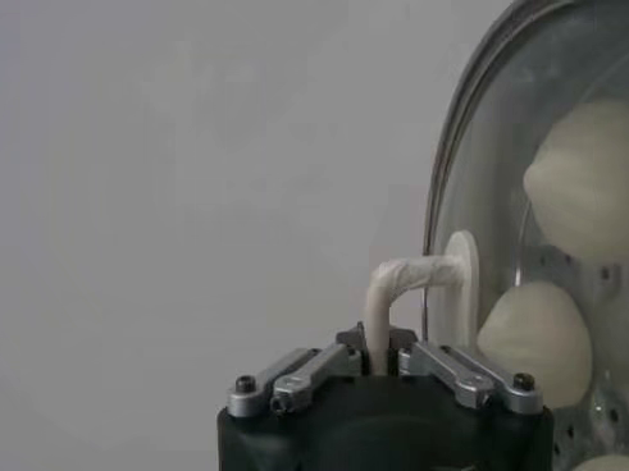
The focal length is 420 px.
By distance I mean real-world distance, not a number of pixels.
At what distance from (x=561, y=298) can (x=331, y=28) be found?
0.421m

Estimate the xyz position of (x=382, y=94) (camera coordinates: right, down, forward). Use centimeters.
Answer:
(8.4, -17.3, 51.1)

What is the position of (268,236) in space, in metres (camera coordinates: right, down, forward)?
(-0.053, 0.001, 0.506)

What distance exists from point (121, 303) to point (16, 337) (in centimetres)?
11.6

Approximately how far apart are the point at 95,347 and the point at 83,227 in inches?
5.42

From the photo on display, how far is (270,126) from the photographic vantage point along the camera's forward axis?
0.510m

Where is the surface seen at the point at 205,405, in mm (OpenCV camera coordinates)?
(-126, 198, 501)

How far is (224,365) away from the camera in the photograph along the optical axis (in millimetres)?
502

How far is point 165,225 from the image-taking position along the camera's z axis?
505 millimetres

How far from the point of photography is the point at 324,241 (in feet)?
1.658

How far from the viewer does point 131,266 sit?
1.649 ft

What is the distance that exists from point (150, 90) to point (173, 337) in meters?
0.290

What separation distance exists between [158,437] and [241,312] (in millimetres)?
170

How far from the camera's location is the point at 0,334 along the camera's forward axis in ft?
1.623

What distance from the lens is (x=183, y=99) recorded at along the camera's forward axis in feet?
1.678

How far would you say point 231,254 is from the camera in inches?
19.88

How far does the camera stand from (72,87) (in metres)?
0.508

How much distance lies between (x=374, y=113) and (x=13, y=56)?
419 mm
